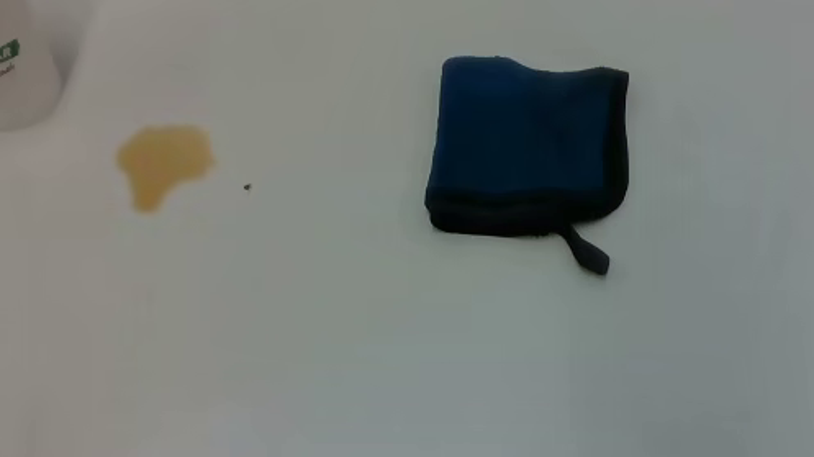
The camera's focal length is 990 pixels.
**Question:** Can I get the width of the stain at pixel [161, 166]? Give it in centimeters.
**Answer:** 5.4 centimetres wide.

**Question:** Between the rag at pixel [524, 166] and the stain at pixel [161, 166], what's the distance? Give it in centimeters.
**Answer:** Approximately 21.2 centimetres.

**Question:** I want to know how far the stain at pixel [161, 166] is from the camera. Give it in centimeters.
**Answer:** It's 58.2 centimetres away.

